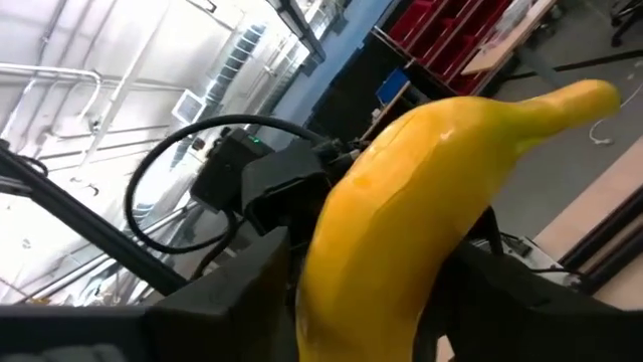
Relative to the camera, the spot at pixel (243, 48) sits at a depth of 151in.
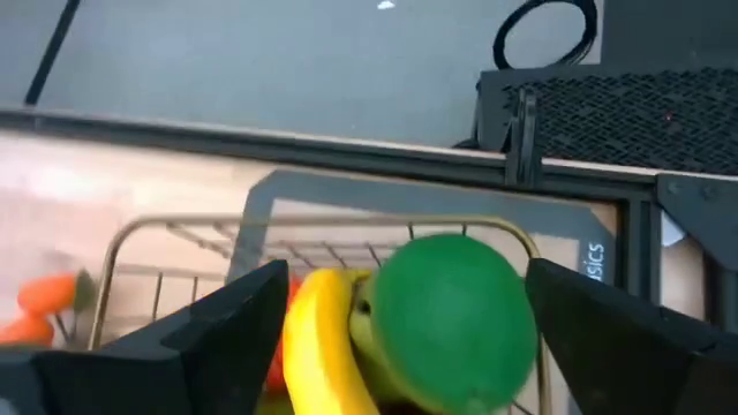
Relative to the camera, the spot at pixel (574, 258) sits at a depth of 10in.
